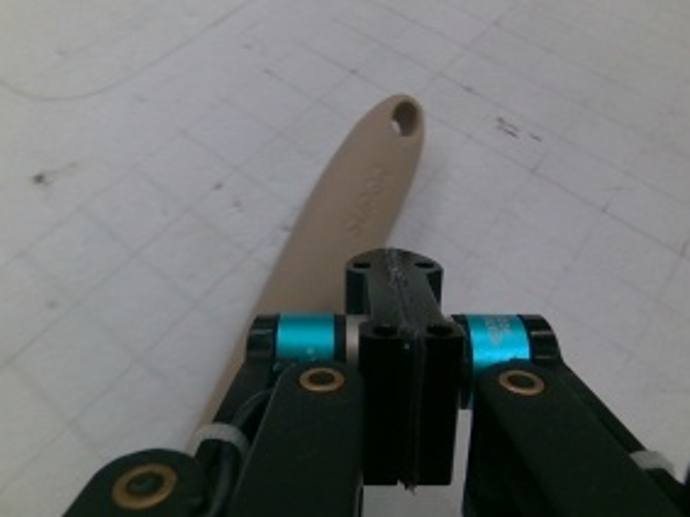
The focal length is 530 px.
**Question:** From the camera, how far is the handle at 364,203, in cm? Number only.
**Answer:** 12.6

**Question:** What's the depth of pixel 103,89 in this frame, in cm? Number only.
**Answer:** 17.8

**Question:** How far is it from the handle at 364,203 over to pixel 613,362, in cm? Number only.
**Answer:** 7.5

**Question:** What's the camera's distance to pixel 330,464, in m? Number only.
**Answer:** 0.053

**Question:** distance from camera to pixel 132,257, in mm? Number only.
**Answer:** 143

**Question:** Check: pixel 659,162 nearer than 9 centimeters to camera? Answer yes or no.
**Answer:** No.

